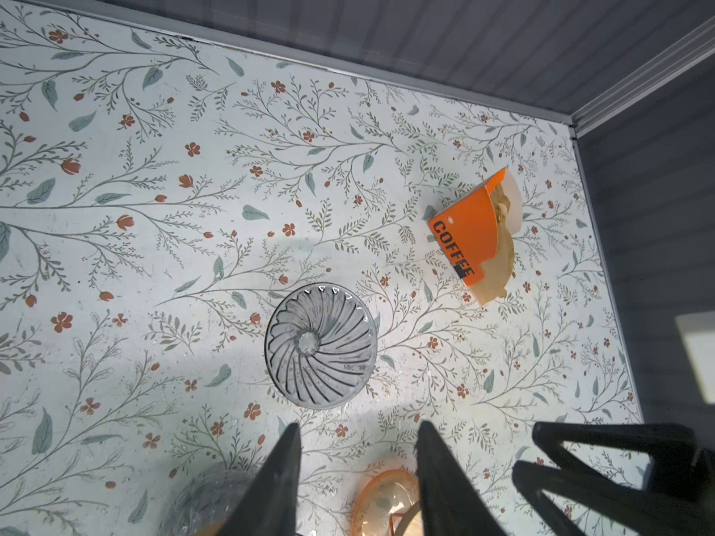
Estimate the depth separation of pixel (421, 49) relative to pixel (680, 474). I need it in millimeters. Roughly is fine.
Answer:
about 330 millimeters
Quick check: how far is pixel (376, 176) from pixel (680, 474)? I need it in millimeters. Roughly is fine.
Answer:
about 396 millimeters
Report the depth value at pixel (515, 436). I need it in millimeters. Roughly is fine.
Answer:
about 438 millimeters
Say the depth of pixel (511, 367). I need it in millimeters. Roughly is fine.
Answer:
about 462 millimeters
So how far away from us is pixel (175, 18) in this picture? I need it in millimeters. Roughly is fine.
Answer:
about 408 millimeters
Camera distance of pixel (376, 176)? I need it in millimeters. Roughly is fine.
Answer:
about 448 millimeters
